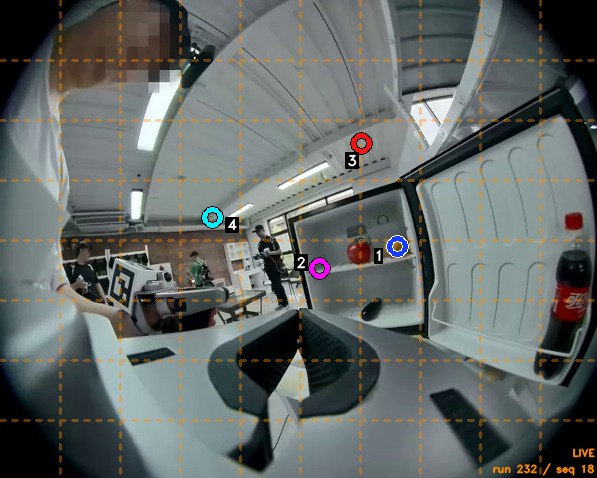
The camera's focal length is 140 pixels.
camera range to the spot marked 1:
0.37 metres
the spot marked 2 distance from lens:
0.57 metres
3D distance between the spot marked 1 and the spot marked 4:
4.64 metres
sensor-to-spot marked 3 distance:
2.45 metres
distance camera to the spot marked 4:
3.89 metres
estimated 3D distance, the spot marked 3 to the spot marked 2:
3.04 metres
